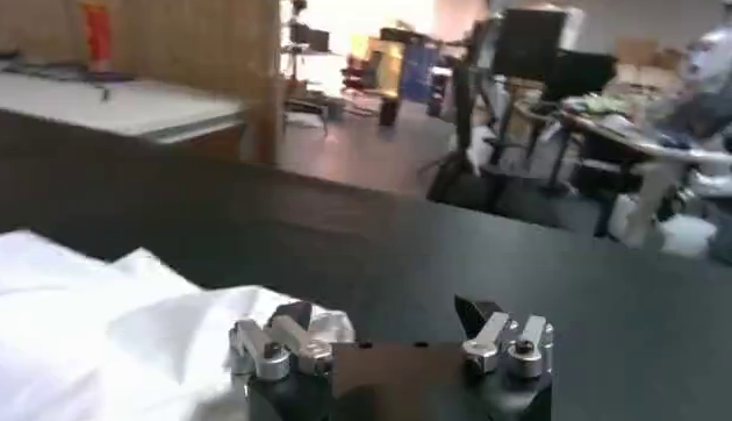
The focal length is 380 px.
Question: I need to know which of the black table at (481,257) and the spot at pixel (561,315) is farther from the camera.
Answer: black table at (481,257)

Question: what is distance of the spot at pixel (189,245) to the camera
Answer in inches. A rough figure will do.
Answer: 14

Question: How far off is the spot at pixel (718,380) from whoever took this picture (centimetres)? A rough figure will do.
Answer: 28

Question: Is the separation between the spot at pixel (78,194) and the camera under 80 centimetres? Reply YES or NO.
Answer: YES

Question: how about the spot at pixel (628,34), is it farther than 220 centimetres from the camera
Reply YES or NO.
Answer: YES

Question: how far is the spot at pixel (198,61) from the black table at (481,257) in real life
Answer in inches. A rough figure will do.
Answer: 52

